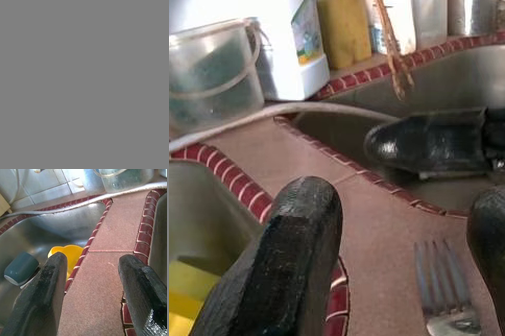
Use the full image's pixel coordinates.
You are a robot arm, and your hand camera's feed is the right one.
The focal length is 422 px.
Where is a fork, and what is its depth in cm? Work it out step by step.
Location: (450, 311)
Endpoints: (431, 335), (479, 324)
Apparent size = √((479 − 431)² + (335 − 324)²) = 49 px
Real size ≈ 2.3 cm
Depth = focal length × real size ÷ apparent size = 422 × 2.3 ÷ 49 = 19.8 cm
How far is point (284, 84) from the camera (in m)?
0.464
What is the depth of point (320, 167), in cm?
34.1
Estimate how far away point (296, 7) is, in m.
0.438
